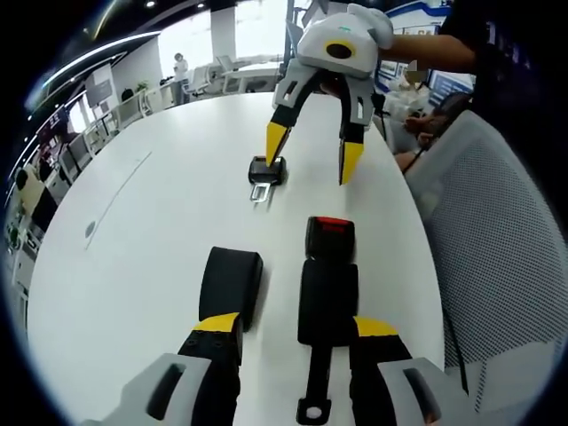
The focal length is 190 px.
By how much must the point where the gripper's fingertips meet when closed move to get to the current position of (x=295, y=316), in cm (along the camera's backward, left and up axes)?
(-4.7, 0.0, -2.6)

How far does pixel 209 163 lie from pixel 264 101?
1.122ft

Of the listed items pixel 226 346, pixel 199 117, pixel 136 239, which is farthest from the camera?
pixel 199 117

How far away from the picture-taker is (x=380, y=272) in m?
0.187

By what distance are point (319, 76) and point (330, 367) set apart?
306 mm

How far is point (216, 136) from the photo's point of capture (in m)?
0.353

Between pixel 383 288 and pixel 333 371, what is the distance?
0.100 meters

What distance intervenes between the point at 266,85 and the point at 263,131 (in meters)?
1.957

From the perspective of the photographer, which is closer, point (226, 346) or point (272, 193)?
point (226, 346)

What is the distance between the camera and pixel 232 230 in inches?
8.50

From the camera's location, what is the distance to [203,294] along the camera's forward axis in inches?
5.78

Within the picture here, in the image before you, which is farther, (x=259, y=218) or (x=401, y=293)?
(x=259, y=218)

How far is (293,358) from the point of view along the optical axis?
5.48 inches

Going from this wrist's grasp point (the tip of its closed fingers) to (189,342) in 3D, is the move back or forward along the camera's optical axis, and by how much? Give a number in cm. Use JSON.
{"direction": "back", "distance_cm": 4.6}

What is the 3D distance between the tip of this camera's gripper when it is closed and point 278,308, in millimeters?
57

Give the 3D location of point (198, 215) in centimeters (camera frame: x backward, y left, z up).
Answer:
(-22.8, 12.5, 1.5)

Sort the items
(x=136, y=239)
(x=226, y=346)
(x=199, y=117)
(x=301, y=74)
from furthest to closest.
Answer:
(x=199, y=117), (x=136, y=239), (x=301, y=74), (x=226, y=346)

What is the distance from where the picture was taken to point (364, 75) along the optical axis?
0.148m

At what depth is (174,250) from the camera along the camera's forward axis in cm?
19.8

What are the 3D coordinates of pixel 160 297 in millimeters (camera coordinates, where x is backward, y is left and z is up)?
(-163, 149, -81)

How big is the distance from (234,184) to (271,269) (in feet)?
0.468

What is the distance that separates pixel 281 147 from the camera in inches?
7.85

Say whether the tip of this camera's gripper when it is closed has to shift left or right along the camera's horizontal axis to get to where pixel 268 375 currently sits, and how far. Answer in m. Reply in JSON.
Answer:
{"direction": "left", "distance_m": 0.025}

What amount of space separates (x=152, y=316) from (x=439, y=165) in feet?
1.481

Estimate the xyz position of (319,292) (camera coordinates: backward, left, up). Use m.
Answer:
(-0.147, -0.022, -0.055)

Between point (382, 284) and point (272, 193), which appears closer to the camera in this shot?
point (382, 284)

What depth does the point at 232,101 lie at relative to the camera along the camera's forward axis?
505mm
